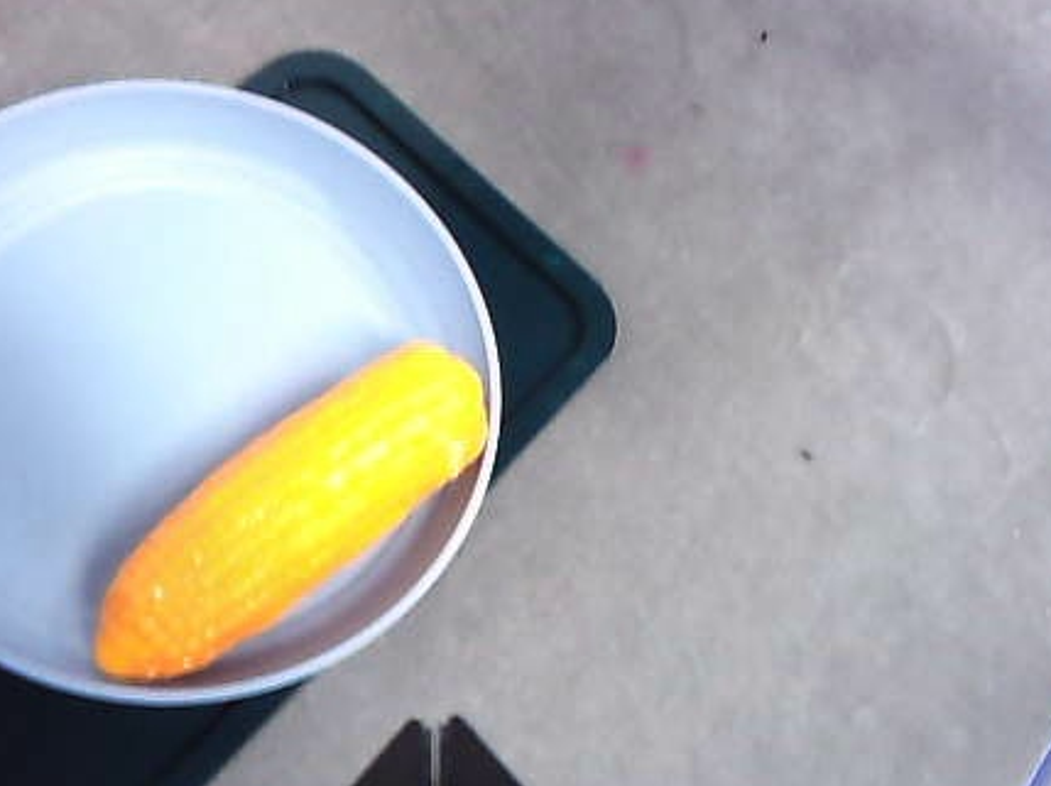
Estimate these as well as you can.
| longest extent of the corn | 13.9 cm. |
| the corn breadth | 4.7 cm. |
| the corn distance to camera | 32.0 cm. |
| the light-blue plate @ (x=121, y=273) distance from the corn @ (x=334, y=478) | 11.8 cm. |
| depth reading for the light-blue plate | 37.6 cm. |
